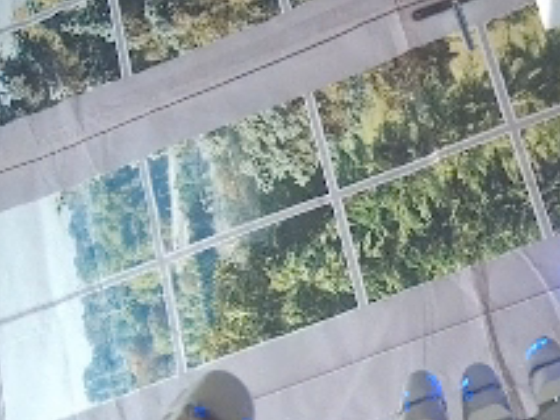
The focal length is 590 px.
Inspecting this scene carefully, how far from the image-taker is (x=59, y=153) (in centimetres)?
79.0

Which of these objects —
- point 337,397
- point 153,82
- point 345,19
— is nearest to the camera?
point 337,397

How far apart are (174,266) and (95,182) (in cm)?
13.7

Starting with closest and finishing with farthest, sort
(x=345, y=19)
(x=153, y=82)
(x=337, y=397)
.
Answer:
1. (x=337, y=397)
2. (x=345, y=19)
3. (x=153, y=82)

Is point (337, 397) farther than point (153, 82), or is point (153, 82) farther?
point (153, 82)

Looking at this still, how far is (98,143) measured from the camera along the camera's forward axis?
30.47 inches

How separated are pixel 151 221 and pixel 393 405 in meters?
0.324

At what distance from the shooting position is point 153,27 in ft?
2.606

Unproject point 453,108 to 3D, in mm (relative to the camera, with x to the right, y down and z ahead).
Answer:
(180, -99, 611)

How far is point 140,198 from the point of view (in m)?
0.729

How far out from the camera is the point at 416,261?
58.1cm

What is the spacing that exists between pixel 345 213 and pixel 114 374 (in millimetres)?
281

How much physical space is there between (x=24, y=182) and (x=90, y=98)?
11.2 cm

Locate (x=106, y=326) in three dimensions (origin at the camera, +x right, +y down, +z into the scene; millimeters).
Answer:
(-169, 117, 697)

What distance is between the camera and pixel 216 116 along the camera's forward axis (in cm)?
72.3

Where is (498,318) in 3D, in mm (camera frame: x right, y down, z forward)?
(205, 93, 530)

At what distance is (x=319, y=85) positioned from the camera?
683 mm

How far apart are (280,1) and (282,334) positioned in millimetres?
349

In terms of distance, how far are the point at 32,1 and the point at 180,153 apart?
0.282m

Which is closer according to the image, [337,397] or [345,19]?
[337,397]

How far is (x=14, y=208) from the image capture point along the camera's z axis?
789 millimetres

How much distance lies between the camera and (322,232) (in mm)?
631
